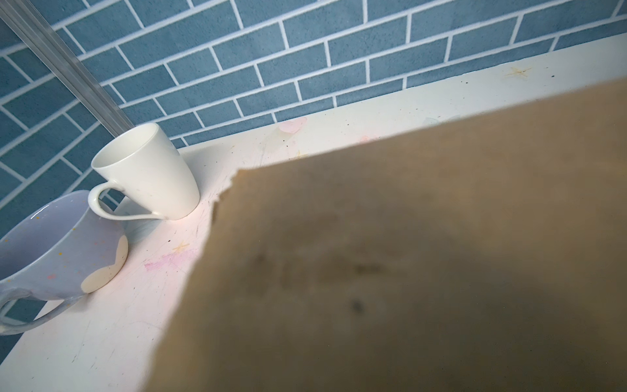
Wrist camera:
Looking at this photo, what's the depth of the spot at <199, 28>? No need to be exact.

roughly 35 cm

Estimate the real-world distance between the spot at <133, 108> and the spot at <438, 34>. No need to be exact.

roughly 58 cm

Is it the case that the spot at <109, 135> lies farther from the camera than the spot at <98, 293>? Reply YES or NO.

YES

Need depth of the spot at <278, 57> from the camera. No need to be exact.

roughly 38 cm

Work out how far the spot at <133, 108> is from the camera's viewpoint. No need to be exact.

roughly 45 cm

Can you measure the spot at <278, 57> to the spot at <279, 93>? No need to be exact.

roughly 6 cm

